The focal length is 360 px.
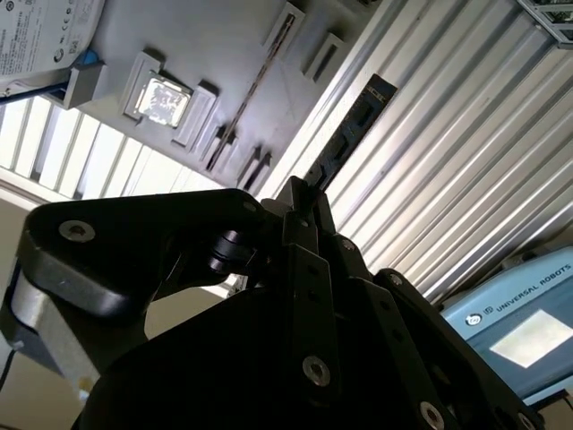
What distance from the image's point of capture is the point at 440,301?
40.7 centimetres

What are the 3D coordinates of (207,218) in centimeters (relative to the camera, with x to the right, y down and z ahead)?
(-2.1, 0.1, 9.5)

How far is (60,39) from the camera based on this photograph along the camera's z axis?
0.222 m

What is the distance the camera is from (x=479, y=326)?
0.376 m

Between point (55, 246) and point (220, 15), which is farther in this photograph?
point (220, 15)

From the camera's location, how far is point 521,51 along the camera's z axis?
27.7 cm

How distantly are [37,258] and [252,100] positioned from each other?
0.805 feet

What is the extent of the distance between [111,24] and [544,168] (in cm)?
38.9

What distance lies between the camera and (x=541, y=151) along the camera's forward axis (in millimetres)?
318

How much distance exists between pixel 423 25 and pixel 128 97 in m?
0.235

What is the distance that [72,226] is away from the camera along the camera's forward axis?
0.073 meters

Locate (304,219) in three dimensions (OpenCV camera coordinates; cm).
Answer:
(0.7, 0.2, 12.3)

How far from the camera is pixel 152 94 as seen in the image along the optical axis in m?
0.276

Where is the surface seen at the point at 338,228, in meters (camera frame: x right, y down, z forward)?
(0.054, 0.015, 0.360)

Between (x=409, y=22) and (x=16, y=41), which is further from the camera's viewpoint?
(x=409, y=22)

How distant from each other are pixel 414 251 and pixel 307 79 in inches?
8.30

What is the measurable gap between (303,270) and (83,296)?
0.157 ft

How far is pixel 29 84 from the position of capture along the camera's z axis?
0.217 m

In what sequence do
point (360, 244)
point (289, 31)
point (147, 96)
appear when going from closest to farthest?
point (289, 31) < point (147, 96) < point (360, 244)

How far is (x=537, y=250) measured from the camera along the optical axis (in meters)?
0.356

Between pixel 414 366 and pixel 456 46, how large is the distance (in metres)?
0.281

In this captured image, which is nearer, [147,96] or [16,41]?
[16,41]

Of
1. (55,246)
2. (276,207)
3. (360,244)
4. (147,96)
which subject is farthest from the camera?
(360,244)
